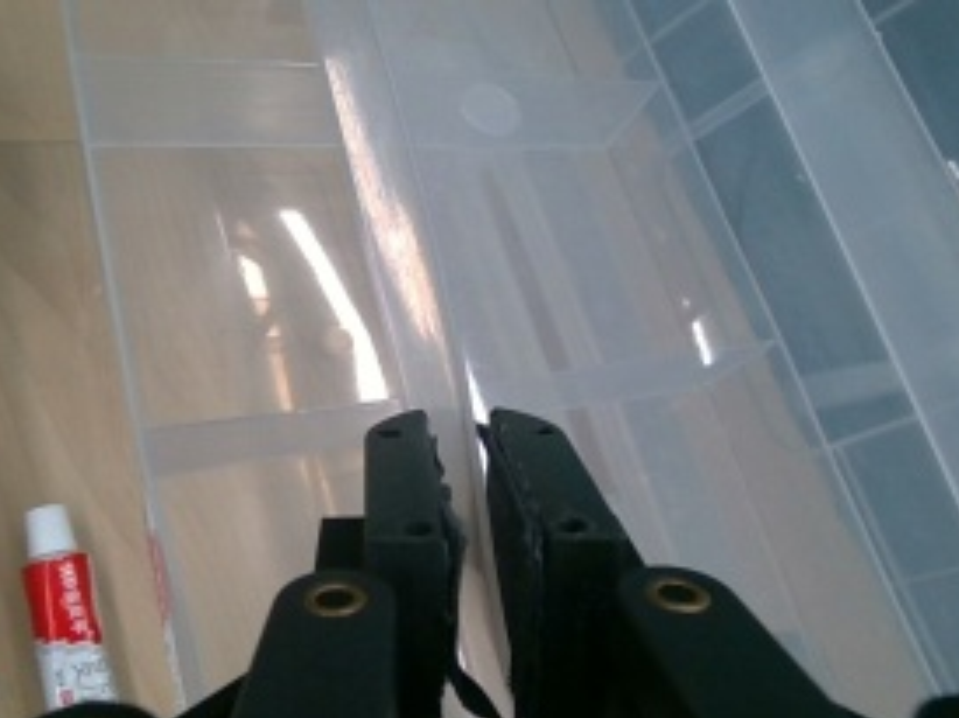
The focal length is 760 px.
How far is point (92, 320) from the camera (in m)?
0.294
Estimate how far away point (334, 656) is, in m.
0.064
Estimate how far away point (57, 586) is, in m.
0.235
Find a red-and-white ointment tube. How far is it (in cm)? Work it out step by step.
Pixel: (57, 569)
Endpoints: (34, 611), (92, 599)
Apparent span = √((92 - 34)² + (611 - 599)²) = 59 px
True span ≈ 1.7 cm
Distance from the camera = focal length × true span / apparent span = 760 × 1.7 / 59 = 21.9 cm
